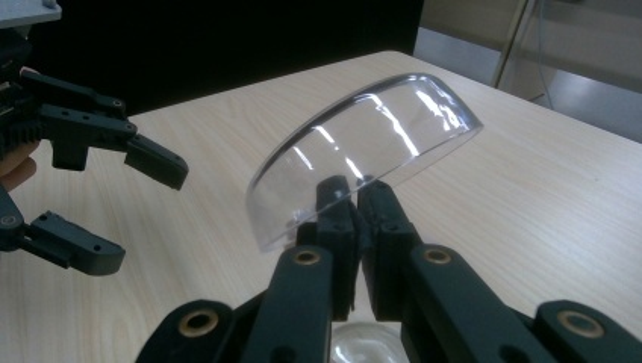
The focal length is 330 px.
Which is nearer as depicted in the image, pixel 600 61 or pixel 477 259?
pixel 477 259

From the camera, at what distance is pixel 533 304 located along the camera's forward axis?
0.728 ft

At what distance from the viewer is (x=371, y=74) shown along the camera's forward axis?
52.1 centimetres

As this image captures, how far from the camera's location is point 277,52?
966mm

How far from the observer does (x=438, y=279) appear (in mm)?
65

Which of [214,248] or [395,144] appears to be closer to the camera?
[395,144]

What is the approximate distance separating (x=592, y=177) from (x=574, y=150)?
0.162ft

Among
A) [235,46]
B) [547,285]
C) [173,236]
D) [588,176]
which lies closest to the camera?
[547,285]

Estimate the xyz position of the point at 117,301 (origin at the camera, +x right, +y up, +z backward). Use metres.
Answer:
(-0.140, -0.083, -0.225)

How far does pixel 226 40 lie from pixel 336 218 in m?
0.910

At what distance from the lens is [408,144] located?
0.088 meters

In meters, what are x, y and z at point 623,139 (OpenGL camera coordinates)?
(0.353, 0.048, -0.381)

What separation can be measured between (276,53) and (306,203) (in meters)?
0.961

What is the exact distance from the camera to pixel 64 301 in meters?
0.225

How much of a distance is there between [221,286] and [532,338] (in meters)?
0.218

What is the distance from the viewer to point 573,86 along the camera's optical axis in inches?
52.83

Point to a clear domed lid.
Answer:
(364, 152)

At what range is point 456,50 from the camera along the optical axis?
1.661 metres
